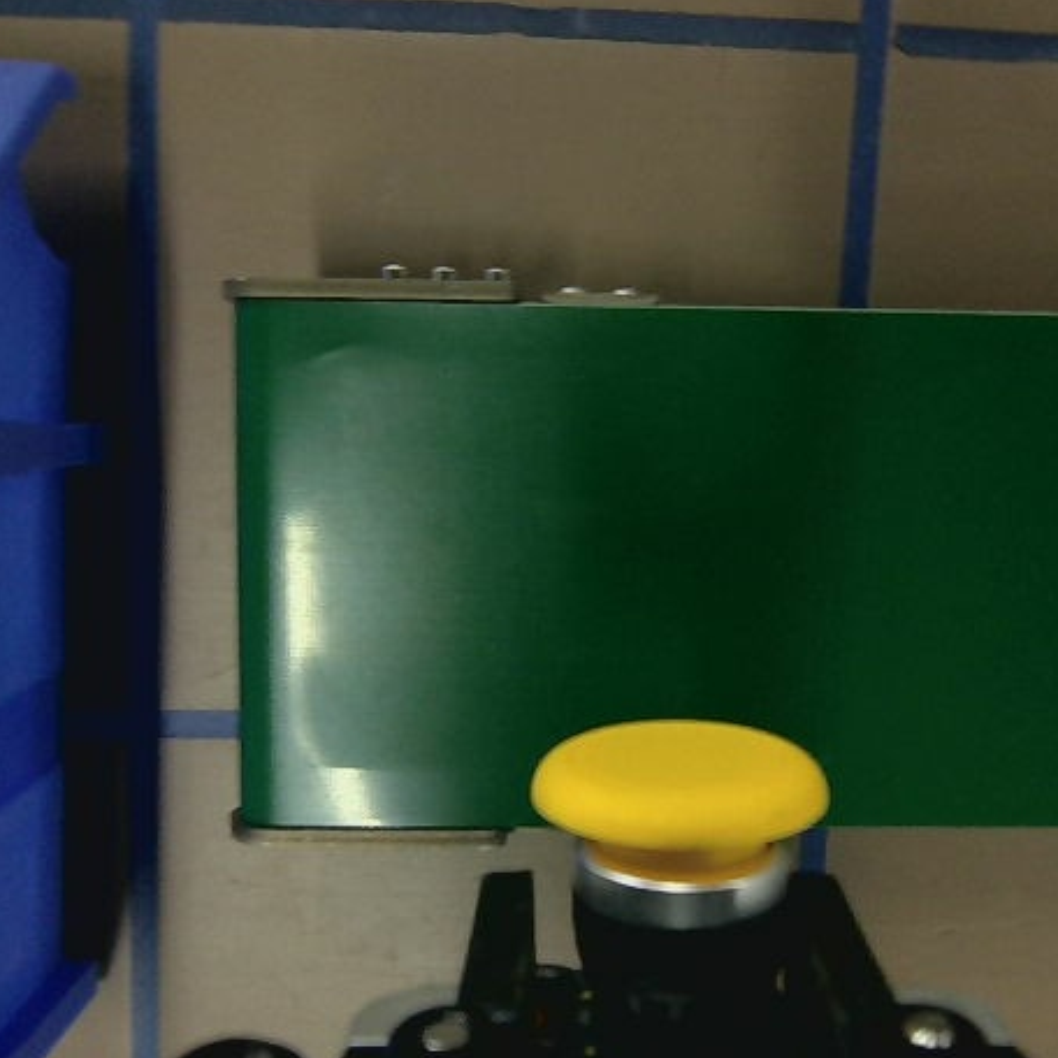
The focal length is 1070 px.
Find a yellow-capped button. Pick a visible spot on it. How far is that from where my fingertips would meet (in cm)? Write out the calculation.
Where the fingertips would meet: pixel (673, 934), depth ≈ 16.0 cm
Yellow-capped button: pixel (674, 799), depth ≈ 15.2 cm
Forward = object depth − fingertip depth = 15.2 − 16.0 = -0.8 cm
Right of the fingertips ≈ -0.1 cm
Down from the fingertips ≈ -2.2 cm
Straight-line distance = √(forward² + right² + down²) = √((-0.8)² + (-0.1)² + (-2.2)²) = 2.3 cm
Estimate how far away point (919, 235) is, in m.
0.346
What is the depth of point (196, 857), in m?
0.361
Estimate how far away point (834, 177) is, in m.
0.343
